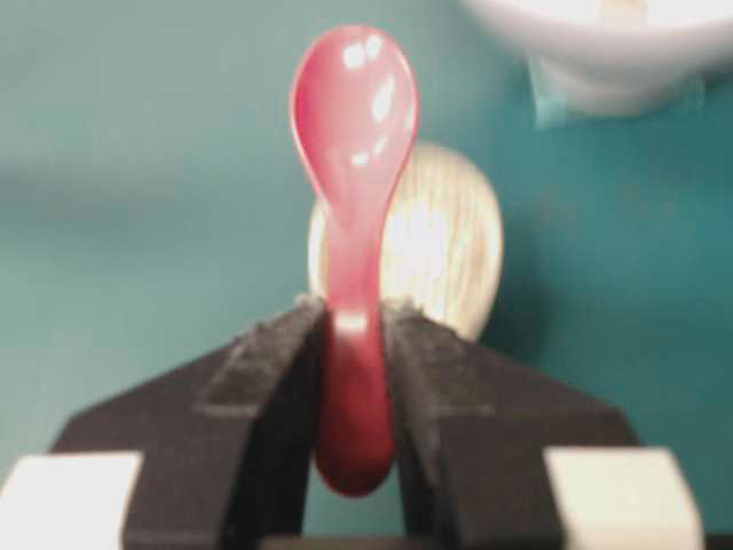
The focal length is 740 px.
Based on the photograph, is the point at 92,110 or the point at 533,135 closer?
the point at 533,135

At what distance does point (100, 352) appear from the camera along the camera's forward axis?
0.894 feet

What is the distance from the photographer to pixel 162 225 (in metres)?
0.309

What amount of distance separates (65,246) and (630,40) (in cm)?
23.0

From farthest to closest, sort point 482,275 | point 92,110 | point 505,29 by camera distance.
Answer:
point 92,110 > point 505,29 > point 482,275

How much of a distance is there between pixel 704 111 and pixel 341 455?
0.724 ft

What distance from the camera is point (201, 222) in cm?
30.6

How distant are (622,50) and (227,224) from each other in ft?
0.529

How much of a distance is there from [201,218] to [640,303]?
0.174 m

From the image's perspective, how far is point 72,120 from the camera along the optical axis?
363 millimetres

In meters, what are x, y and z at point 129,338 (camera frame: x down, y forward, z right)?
(0.020, 0.274, -0.085)

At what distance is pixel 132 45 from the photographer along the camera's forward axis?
395 mm

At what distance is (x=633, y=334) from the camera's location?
238 mm

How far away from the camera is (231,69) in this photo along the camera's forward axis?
0.366 m

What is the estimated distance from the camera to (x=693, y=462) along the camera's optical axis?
21.0cm

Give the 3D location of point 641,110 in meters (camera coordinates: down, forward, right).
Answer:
(-0.069, 0.292, 0.110)

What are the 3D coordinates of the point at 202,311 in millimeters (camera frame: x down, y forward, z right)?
(9, 276, -59)

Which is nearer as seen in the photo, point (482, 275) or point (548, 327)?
point (482, 275)

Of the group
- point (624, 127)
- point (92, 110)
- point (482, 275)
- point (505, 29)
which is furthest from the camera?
point (92, 110)

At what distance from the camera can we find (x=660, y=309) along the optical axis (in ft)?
0.794

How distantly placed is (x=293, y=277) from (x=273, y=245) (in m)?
0.020

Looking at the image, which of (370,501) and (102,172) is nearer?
(370,501)

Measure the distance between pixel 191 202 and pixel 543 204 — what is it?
0.473 ft
